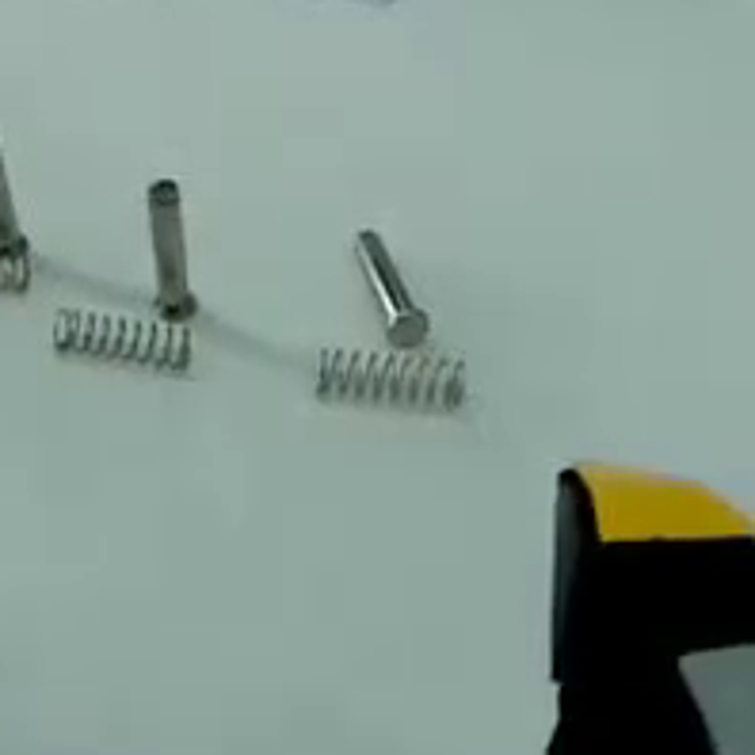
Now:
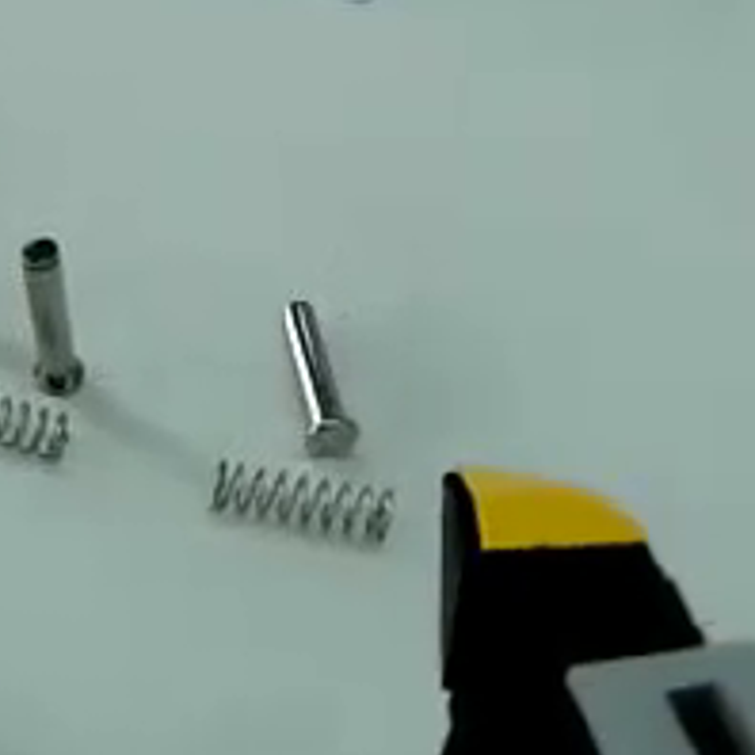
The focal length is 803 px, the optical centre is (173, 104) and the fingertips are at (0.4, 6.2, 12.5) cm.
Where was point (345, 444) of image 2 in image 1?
[419, 333]
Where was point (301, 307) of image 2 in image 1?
[369, 235]
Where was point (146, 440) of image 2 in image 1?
[248, 348]
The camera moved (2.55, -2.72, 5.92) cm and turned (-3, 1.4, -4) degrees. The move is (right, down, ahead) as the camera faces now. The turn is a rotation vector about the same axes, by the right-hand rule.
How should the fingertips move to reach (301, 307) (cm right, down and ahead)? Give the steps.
In image 1: (369, 235)
Lens distortion: small
Without the rotation = (369, 235) rotated by (3, -1.4, 4) degrees = (339, 204)
Parallax in y = 204 - 307 = -103 px
Pixels from centre = 204 - 104 = 100 px
Depth = (focal length * move down - pixels from centre * move ahead) / parallax = (803 * (-2.72) - 100 * 5.92) / (-103) = (-2184.16 - 592) / (-103) = -2776.16 / (-103) = 27.0 cm
Right of the camera ~ 4.4 cm
Down from the camera ~ 7.0 cm
From the fingertips = (right, down, depth) - fingertips = (4.4, 7.0, 27.0) - (0.4, 6.2, 12.5) = (4.0, 0.8, 14.5) cm
Would the fingertips close on that exact spot? no
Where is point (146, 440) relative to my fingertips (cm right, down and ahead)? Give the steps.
In image 1: (248, 348)
Lens distortion: too large to triangulate
Depth ~ 23.3 cm
Right of the camera ~ -0.8 cm
Down from the camera ~ 10.4 cm
From the fingertips = (right, down, depth) - fingertips = (-0.8, 10.4, 23.3) - (0.4, 6.2, 12.5) = (-1.2, 4.2, 10.8) cm
Would the fingertips close on that exact spot? no
